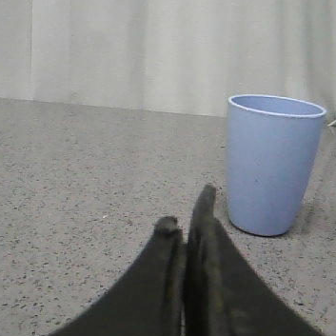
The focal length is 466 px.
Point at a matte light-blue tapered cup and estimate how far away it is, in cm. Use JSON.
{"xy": [271, 163], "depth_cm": 35.5}
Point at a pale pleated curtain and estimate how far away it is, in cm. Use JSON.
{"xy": [127, 22], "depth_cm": 74.6}
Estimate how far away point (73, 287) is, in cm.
29.1
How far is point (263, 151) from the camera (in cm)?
35.3
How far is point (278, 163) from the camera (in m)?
0.354
